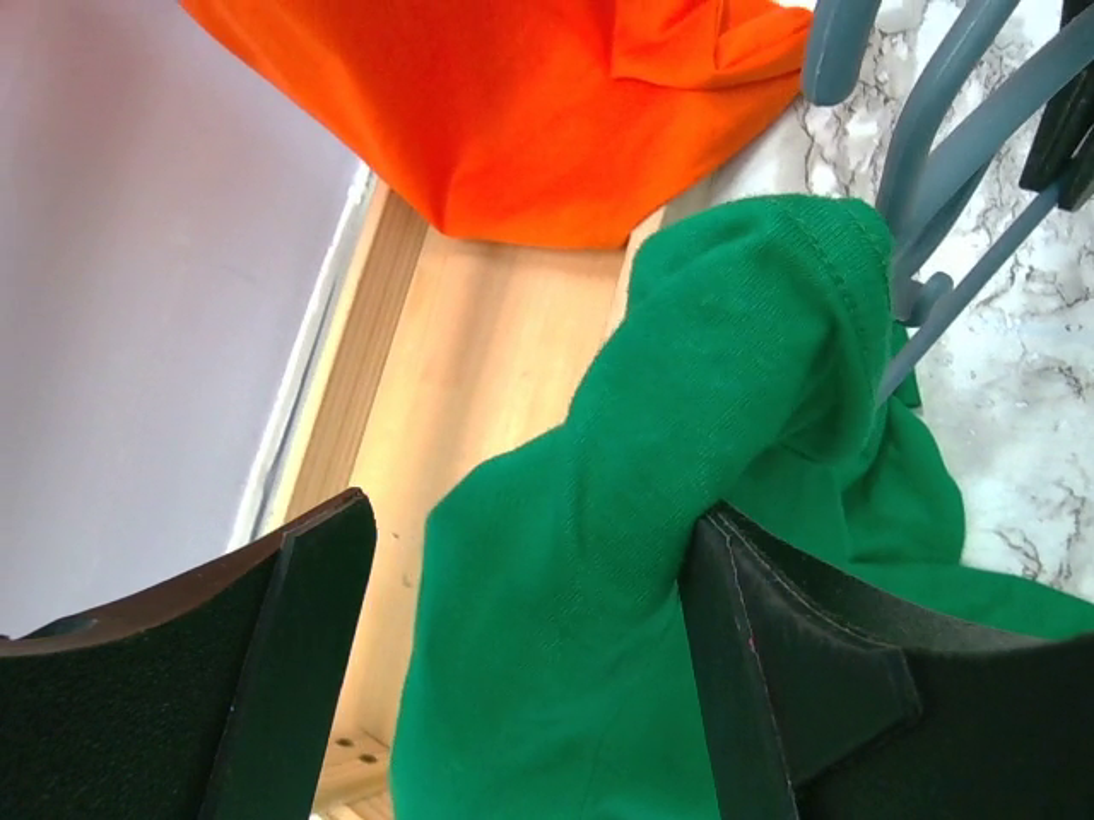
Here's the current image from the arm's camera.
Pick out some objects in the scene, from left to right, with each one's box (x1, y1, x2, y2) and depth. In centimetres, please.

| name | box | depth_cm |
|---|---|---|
| orange cloth | [183, 0, 810, 248] | 43.5 |
| wooden drawer | [270, 186, 706, 820] | 48.4 |

